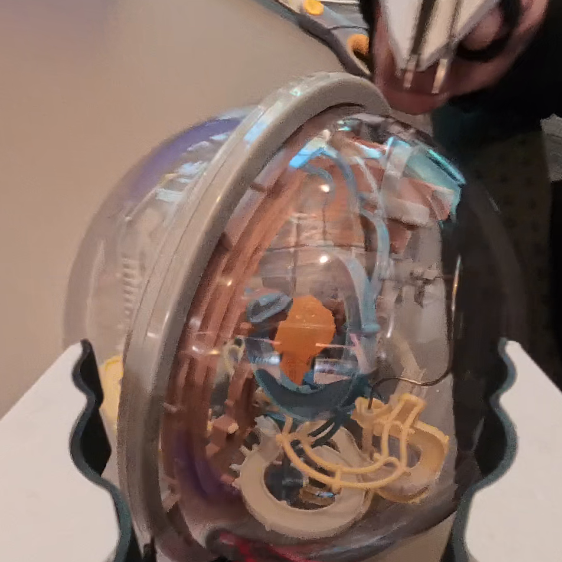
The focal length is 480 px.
- Pixel 485,465 — depth (cm)?
- 9.5cm
- Pixel 84,505 — depth (cm)?
- 7.2cm
- Pixel 340,487 — depth (cm)?
- 13.6cm
- Pixel 494,18 — depth (cm)?
- 26.9cm
- Pixel 30,355 — depth (cm)?
- 29.0cm
- Pixel 529,437 — depth (cm)?
- 8.6cm
